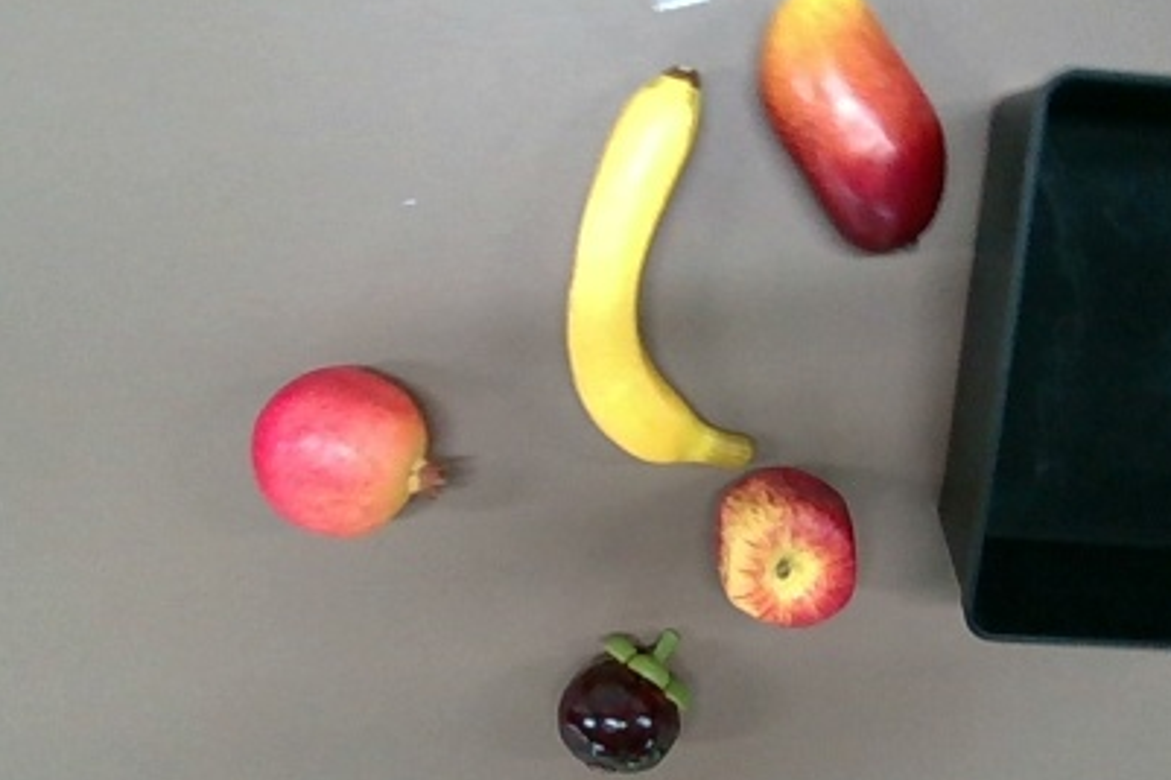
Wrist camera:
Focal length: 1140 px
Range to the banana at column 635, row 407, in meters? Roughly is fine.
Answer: approximately 0.53m
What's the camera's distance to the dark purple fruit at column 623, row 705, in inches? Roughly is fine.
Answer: approximately 22in
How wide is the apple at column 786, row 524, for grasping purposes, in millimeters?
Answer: approximately 63mm
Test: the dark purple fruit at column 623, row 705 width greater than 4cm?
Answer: yes
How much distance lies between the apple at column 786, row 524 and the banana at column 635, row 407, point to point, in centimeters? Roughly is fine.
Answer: approximately 9cm
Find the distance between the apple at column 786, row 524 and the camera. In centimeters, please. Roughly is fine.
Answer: approximately 52cm
